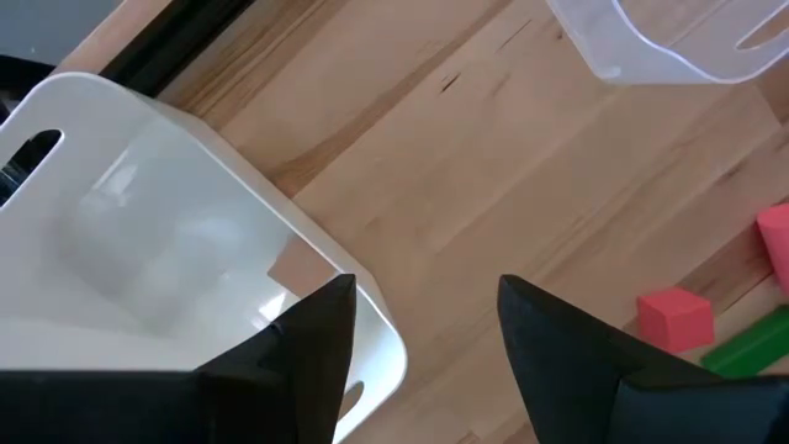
[request] Compute the x-y correction (end-effector frame, no approach) needed to point the gripper at the white bin at pixel x=656, y=63. Give it in m. Leave out the unit. Count right and up as positive.
[reply] [0.125, 0.065]
[request] Quick sanity check: is the green bar closer than 0.2 metres to the end effector tips?
[reply] No
[request] If we only count the gripper's forward direction, how far is the white bin at pixel x=656, y=63 from the fingertips? Give it in m. Leave out the unit.
[reply] 0.127
[request] How much further along its pointing direction must the tool tip go to reach the level of the red cube? Give it in m. Leave out the unit.
[reply] 0.127
[request] From the hand camera, give the red cube's vertical offset from the gripper centerline. Give it in m. Leave out the unit. Positive means up.
[reply] -0.085
[request] To center the gripper on the red cube, go left or right?
[reply] right
